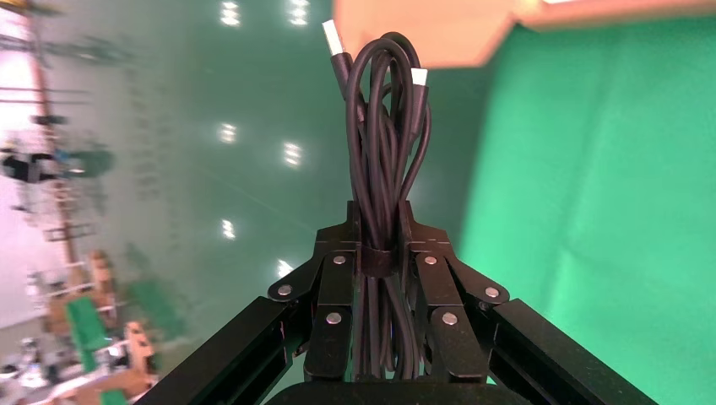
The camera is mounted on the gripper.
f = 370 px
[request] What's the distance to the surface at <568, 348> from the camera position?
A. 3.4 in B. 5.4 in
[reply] A
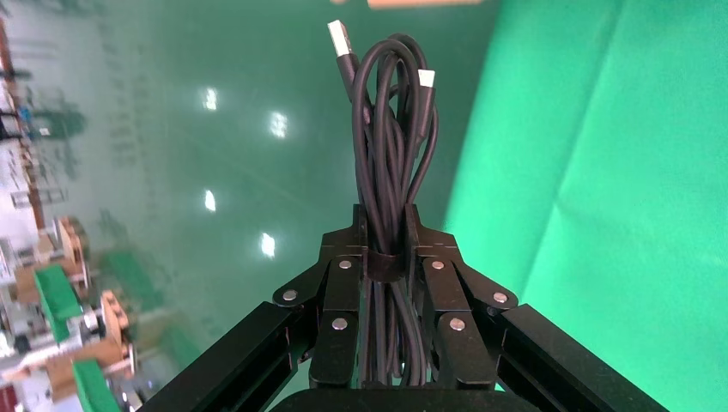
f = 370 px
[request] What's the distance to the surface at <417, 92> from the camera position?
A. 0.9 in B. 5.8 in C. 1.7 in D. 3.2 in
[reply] B
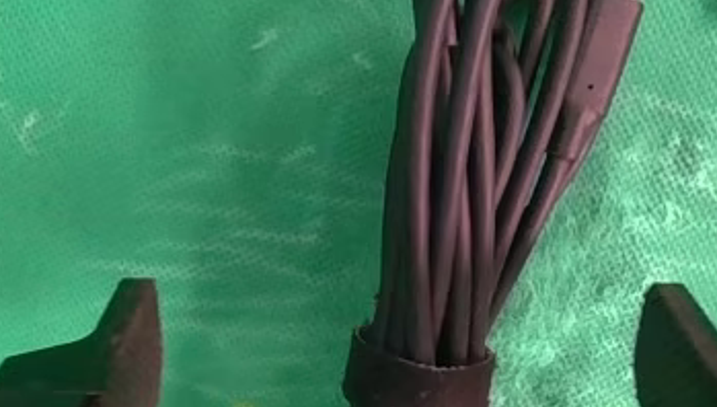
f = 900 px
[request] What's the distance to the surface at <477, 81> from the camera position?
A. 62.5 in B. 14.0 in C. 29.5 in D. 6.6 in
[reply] D
